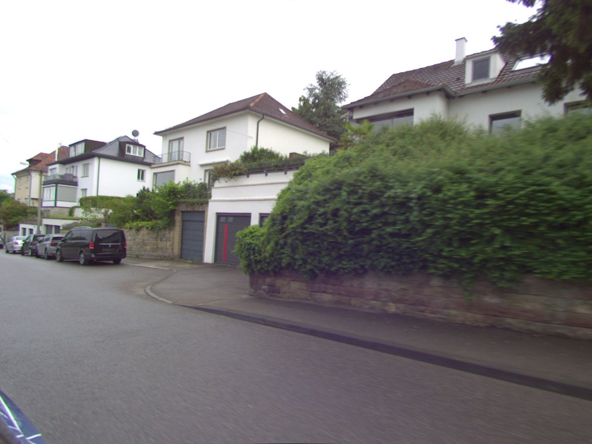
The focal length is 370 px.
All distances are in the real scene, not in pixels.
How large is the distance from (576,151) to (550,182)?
590 mm

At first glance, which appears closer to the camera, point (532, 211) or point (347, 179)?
point (532, 211)

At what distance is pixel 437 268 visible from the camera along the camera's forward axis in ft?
18.2

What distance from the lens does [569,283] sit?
14.9 feet

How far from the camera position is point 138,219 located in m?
26.5

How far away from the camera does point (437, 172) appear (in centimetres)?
560

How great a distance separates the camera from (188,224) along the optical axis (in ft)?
68.3

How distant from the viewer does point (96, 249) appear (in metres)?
18.3

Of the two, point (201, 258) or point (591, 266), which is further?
point (201, 258)

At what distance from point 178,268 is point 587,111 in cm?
1619

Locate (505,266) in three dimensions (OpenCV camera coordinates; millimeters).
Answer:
(2851, 586, 5006)

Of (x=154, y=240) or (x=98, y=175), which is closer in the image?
(x=154, y=240)

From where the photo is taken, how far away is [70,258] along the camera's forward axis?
19.5 metres

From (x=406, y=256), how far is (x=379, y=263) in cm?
46

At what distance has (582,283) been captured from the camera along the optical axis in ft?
14.7

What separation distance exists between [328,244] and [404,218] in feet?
5.17

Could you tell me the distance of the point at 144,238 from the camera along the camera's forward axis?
23.7 metres

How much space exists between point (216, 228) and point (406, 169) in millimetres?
14125

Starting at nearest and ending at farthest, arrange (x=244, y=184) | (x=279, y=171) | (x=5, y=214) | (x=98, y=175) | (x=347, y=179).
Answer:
(x=347, y=179), (x=279, y=171), (x=244, y=184), (x=98, y=175), (x=5, y=214)

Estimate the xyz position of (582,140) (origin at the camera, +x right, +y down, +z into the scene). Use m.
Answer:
(3.91, -1.09, 5.02)

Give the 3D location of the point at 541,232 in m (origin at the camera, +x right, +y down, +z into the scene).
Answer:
(3.24, 0.14, 4.88)

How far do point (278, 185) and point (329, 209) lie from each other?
9.59m

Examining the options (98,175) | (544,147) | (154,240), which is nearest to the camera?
(544,147)
